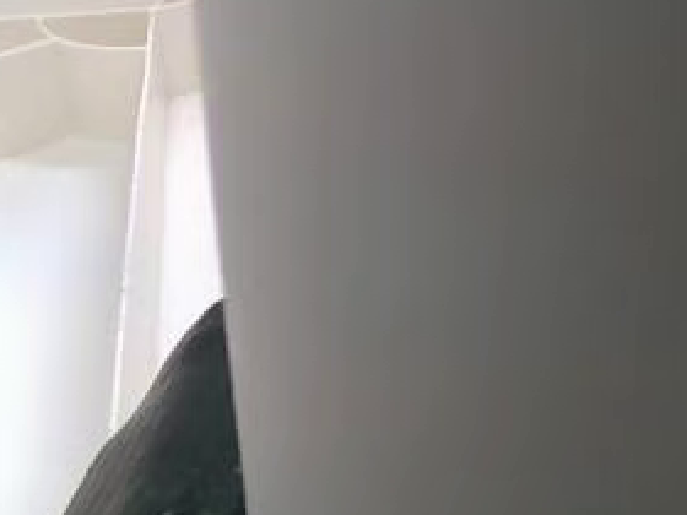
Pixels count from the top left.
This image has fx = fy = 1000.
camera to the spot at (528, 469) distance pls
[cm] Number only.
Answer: 6.2
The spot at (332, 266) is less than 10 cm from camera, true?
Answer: yes
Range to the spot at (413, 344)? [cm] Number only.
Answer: 6.1
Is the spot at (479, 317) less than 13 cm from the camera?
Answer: yes
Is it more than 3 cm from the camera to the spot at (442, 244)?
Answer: yes
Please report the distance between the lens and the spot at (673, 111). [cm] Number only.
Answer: 5.1
